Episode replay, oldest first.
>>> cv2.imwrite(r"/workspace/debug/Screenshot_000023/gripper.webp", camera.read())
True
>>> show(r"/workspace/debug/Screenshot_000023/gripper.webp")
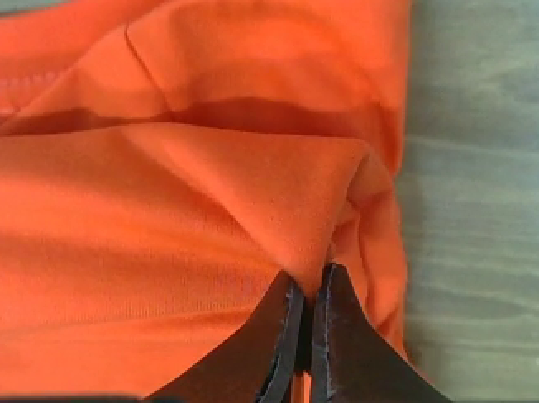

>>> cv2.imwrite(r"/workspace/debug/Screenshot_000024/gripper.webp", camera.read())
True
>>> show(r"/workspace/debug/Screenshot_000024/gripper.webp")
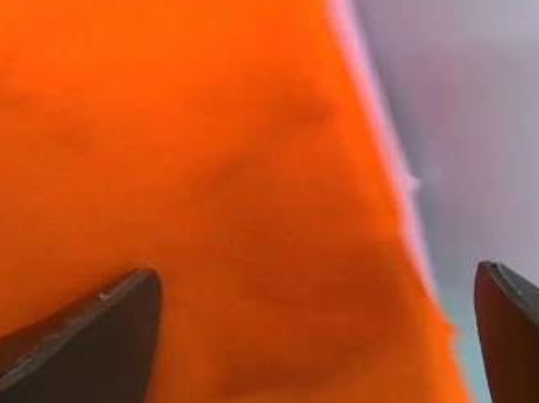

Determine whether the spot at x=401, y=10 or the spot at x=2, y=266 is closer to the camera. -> The spot at x=2, y=266
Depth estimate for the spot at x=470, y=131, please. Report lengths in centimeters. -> 20.1 cm
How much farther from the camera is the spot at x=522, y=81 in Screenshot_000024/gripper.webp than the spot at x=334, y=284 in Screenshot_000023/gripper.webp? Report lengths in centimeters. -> 4.6 cm
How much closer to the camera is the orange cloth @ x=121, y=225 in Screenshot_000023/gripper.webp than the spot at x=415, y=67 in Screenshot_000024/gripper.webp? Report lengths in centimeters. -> 4.4 cm
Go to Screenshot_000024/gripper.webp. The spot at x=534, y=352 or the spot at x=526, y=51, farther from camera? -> The spot at x=526, y=51
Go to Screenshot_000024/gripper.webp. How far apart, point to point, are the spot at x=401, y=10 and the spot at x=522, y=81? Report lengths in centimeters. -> 5.1 cm
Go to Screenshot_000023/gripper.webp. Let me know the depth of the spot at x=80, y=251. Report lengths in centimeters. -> 17.1 cm
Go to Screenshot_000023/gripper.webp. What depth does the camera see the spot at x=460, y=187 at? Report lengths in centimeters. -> 18.6 cm
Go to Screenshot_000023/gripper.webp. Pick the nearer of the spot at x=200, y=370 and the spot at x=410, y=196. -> The spot at x=200, y=370
